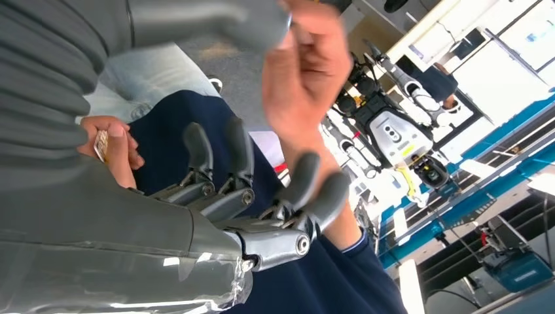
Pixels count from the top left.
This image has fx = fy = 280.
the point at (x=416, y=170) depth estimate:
1.8 m
